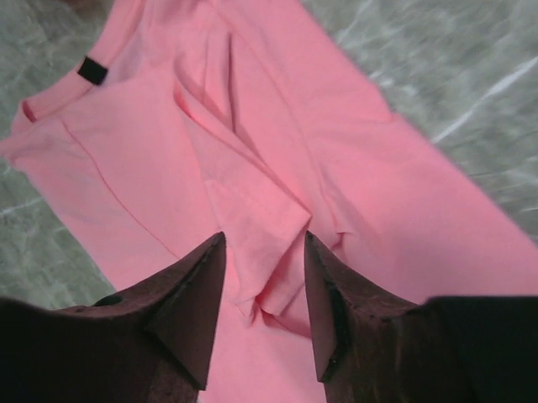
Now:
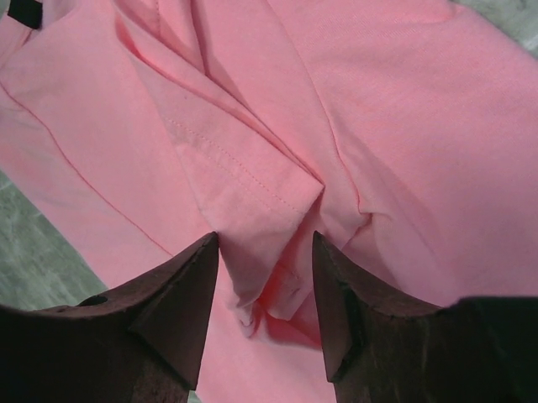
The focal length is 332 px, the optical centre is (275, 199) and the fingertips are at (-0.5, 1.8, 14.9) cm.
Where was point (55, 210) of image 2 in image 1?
[81, 225]
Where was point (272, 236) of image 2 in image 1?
[272, 249]
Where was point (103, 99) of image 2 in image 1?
[148, 141]
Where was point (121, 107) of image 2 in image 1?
[162, 148]
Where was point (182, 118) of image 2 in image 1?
[215, 162]
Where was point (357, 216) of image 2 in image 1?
[334, 235]
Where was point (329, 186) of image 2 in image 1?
[315, 215]
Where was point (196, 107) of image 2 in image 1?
[227, 155]
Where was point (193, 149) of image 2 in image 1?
[219, 184]
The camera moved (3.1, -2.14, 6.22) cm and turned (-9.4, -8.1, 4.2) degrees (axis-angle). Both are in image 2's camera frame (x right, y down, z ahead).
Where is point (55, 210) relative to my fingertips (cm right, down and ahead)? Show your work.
In image 1: (81, 225)
Lens distortion: small
Corrected for the turn = (81, 225) rotated by (9.4, 8.1, -4.2) degrees = (140, 182)
Disparity in x = 140 - 55 = 85 px
Pixels from centre = 140 - 275 = -135 px
Depth = (focal length * move right - pixels from centre * move ahead) / disparity = (332 * 3.1 - (-135) * 6.22) / 85 = (1029.2 - (-839.7)) / 85 = 1868.9 / 85 = 22.0 cm
Right of the camera ~ -14.8 cm
Down from the camera ~ 0.7 cm
From the fingertips = (right, down, depth) - fingertips = (-14.8, 0.7, 22.0) - (-0.5, 1.8, 14.9) = (-14.3, -1.1, 7.1) cm
Between the fingers? no
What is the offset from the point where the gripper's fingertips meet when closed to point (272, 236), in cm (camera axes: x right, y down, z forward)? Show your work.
In image 1: (272, 249)
Lens distortion: small
Corrected for the turn = (272, 249) rotated by (9.4, 8.1, -4.2) degrees = (321, 193)
Disparity in x = 321 - 272 = 49 px
Pixels from centre = 321 - 275 = 46 px
Depth = (focal length * move right - pixels from centre * move ahead) / disparity = (332 * 3.1 - 46 * 6.22) / 49 = (1029.2 - 286.12) / 49 = 743.08 / 49 = 15.2 cm
Right of the camera = (x - centre x) * depth / focal length = (272 - 275) * 15.2 / 332 = -0.1 cm
Down from the camera = (y - centre y) * depth / focal length = (236 - 199) * 15.2 / 332 = 1.7 cm
From the fingertips = (right, down, depth) - fingertips = (-0.1, 1.7, 15.2) - (-0.5, 1.8, 14.9) = (0.4, -0.1, 0.3) cm
Between the fingers? yes
